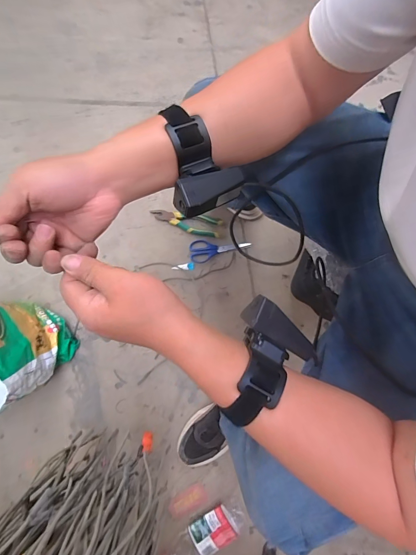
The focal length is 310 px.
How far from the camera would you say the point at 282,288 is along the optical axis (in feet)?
2.743

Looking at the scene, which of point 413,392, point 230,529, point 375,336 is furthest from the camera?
point 230,529

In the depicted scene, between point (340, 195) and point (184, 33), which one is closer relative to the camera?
point (340, 195)

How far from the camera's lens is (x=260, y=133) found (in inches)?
11.89

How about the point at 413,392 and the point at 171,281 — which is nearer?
the point at 413,392

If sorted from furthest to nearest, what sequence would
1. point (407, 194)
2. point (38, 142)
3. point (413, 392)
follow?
1. point (38, 142)
2. point (413, 392)
3. point (407, 194)

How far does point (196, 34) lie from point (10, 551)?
124.3cm

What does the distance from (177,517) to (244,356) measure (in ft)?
2.327

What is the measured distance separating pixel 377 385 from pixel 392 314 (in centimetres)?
8.9

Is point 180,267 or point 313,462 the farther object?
point 180,267

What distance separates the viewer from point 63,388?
2.720ft

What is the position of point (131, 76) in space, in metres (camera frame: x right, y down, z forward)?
(-0.240, -0.633, 0.934)

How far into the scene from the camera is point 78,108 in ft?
3.072

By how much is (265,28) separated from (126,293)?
3.647 feet

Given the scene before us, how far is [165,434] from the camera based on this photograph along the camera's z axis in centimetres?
81.4

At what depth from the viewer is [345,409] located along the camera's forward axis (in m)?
0.265

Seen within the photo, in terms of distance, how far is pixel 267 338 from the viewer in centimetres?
28.4

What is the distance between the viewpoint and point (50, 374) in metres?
0.749

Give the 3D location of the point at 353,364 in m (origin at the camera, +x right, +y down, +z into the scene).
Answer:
(0.173, 0.102, 0.373)

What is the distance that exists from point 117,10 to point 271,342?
47.55 inches

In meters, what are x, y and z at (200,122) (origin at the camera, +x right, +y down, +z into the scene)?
(-0.007, -0.145, 0.277)

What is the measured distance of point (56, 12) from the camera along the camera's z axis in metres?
1.004

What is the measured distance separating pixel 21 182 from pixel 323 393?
0.993ft
